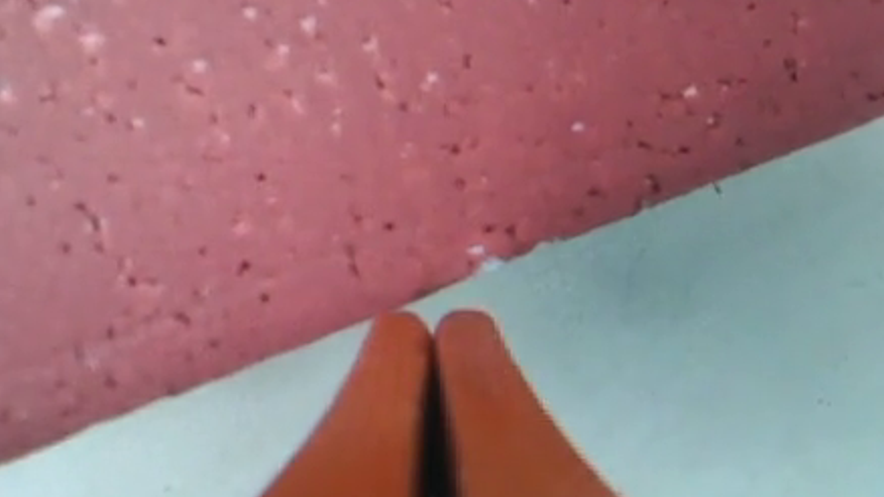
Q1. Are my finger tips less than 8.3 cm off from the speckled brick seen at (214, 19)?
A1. yes

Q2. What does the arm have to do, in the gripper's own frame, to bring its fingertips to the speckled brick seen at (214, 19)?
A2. 2.5 cm to the left, 4.3 cm up, 1.1 cm forward

